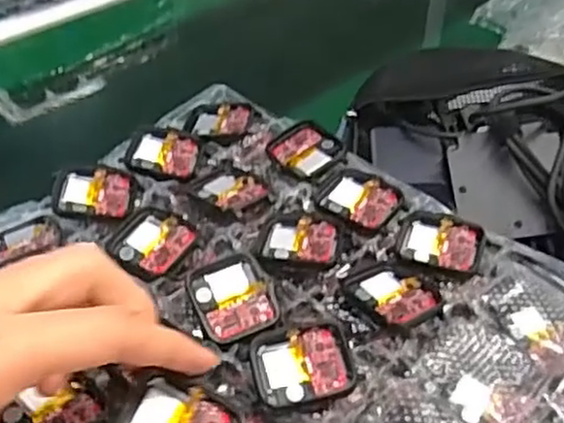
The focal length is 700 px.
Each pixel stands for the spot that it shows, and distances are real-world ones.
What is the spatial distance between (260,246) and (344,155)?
83 mm

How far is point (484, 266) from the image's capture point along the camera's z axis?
0.36 metres

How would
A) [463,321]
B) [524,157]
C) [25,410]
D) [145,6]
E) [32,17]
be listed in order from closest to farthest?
[25,410]
[463,321]
[524,157]
[32,17]
[145,6]

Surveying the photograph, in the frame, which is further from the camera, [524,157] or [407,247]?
[524,157]

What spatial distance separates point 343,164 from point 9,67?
0.57 metres

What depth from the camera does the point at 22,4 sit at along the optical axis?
0.80 meters

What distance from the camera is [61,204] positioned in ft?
1.25

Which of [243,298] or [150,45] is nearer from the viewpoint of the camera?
[243,298]

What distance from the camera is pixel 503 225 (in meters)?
0.46

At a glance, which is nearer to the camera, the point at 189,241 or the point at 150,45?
the point at 189,241

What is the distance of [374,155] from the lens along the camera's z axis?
0.53 metres

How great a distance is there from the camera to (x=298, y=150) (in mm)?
420

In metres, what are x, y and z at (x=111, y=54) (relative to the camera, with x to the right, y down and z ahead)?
(-0.227, -0.208, 0.933)

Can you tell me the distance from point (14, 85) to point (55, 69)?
0.191 ft

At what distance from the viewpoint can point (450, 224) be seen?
0.37 meters

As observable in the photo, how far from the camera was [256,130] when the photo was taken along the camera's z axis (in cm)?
45.0

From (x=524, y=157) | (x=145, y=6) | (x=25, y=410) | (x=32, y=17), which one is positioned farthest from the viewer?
(x=145, y=6)

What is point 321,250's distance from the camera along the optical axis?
1.165 feet

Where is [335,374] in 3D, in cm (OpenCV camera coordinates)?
(2.3, 7.0, 30.2)

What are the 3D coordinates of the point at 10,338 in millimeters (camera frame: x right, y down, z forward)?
(-76, 35, 196)

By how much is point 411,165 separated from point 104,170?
0.23 m

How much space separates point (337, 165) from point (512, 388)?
15.7 centimetres

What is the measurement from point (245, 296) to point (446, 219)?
0.384 ft
